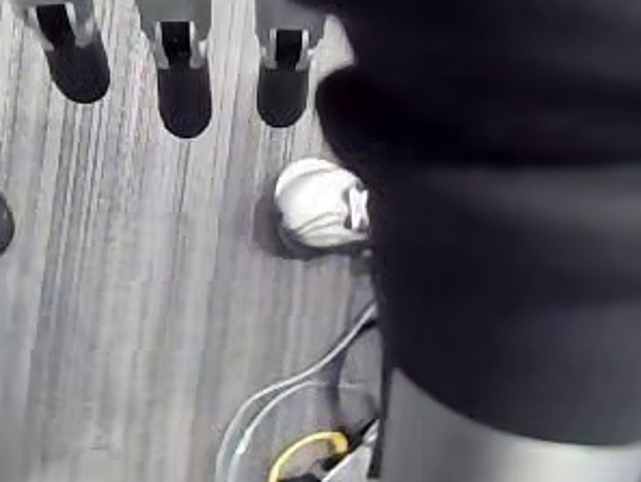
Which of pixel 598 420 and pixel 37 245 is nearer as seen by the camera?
pixel 598 420

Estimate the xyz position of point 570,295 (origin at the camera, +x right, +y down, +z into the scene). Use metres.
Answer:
(0.031, 0.006, 0.084)

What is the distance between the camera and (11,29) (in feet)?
1.622

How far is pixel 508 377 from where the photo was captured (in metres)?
0.094

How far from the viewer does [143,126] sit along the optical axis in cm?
59.8

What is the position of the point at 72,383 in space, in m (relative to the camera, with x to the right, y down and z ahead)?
(-0.229, 0.131, 0.594)

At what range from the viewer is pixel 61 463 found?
0.600 metres

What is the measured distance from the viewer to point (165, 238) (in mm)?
624

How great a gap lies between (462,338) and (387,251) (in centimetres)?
1.6

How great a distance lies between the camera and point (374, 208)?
0.092 metres

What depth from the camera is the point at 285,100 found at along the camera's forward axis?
173 millimetres

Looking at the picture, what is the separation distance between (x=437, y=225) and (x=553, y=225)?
0.014 metres

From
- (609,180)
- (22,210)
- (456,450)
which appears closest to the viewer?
(609,180)

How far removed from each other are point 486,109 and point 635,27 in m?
0.016

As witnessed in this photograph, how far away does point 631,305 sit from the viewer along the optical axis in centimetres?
8.6

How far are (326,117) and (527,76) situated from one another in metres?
0.028

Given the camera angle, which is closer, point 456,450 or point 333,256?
point 456,450

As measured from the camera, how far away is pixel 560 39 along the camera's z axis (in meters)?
0.061

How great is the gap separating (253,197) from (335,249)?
115 mm

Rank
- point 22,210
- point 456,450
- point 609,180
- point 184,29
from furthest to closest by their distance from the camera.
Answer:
point 22,210 > point 184,29 > point 456,450 > point 609,180

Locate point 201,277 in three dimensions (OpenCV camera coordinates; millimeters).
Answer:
(-119, 36, 649)

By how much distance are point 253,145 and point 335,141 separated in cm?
58.5

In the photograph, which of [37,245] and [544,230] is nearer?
[544,230]
